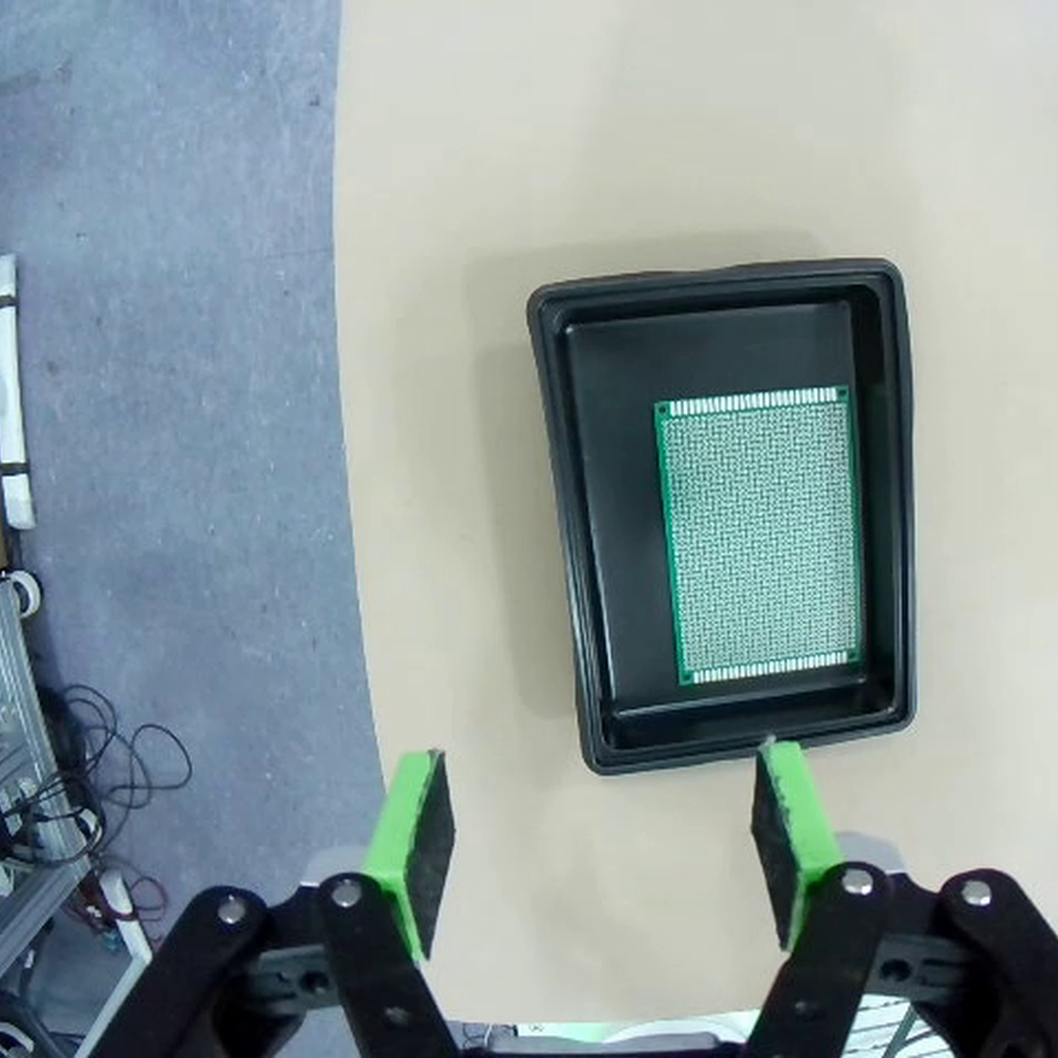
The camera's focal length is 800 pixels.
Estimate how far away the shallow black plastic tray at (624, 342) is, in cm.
30.4
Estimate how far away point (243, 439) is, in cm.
116.1
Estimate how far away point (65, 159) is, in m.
1.024
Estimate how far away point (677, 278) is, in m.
0.268
